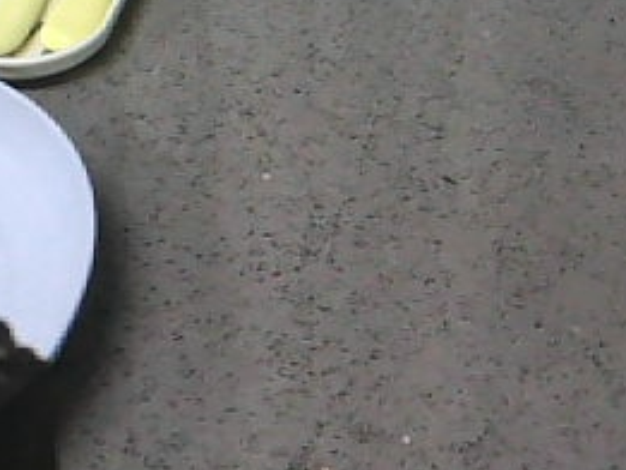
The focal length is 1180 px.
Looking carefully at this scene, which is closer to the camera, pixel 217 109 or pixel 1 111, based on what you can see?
pixel 1 111

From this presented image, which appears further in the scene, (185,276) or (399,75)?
(399,75)

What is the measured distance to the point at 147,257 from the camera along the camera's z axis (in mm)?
411

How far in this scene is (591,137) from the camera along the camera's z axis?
45.5 cm

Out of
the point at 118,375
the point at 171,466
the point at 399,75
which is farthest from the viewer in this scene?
the point at 399,75

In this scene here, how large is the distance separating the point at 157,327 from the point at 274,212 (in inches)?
2.48

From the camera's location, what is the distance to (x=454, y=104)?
0.469 m

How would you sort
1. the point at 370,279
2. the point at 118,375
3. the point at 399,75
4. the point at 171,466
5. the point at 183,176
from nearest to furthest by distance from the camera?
the point at 171,466, the point at 118,375, the point at 370,279, the point at 183,176, the point at 399,75

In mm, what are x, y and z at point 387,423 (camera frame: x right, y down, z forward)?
(22, 55, 361)

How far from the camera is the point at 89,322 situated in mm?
392

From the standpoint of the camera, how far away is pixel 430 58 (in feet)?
1.615

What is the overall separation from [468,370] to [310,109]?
0.457 feet

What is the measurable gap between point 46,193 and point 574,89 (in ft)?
0.698

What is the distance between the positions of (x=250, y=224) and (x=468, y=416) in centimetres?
10.7

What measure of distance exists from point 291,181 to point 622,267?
123 mm

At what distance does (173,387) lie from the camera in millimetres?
372

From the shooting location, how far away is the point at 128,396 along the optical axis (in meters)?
0.370

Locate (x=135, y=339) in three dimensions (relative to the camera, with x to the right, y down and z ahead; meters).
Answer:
(-0.055, 0.032, 0.386)

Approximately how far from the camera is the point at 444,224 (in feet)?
1.379

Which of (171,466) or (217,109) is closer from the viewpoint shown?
(171,466)

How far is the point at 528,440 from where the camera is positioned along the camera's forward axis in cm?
35.6

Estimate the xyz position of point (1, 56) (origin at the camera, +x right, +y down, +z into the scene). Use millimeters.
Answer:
(-126, -72, 484)

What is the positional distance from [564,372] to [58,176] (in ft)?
0.580
